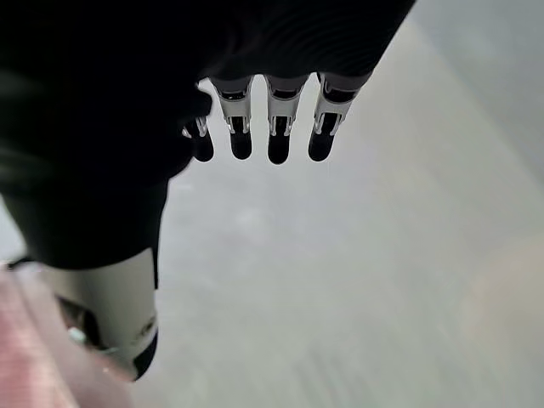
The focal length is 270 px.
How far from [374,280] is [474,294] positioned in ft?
0.514

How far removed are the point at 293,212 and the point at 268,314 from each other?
0.149m

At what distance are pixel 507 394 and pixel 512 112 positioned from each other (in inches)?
17.92

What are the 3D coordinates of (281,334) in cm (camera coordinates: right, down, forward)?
(3.2, 16.0, 35.9)

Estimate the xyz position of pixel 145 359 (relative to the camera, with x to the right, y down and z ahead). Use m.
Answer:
(-0.049, 0.062, 0.116)

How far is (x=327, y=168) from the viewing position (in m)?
0.420

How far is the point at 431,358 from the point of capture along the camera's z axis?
371 mm

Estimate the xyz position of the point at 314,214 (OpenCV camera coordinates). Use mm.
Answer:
(86, -3, 402)

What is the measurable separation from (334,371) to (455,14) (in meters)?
0.670

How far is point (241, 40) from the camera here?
7.3 centimetres

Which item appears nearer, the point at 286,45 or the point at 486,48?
the point at 286,45

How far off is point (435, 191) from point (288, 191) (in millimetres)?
239

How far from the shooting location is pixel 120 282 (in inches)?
3.45

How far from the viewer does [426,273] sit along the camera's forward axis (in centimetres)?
39.6

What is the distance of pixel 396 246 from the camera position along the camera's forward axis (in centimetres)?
40.1

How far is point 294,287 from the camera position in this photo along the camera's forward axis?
1.229 feet

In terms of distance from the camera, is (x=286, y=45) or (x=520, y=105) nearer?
(x=286, y=45)

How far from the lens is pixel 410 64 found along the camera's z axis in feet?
1.567

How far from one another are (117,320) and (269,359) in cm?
30.5

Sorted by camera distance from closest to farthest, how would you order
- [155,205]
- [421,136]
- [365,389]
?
[155,205], [365,389], [421,136]

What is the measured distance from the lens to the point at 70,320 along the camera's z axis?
0.090m

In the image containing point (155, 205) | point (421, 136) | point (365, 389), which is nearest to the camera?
point (155, 205)

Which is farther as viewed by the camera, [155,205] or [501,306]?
[501,306]
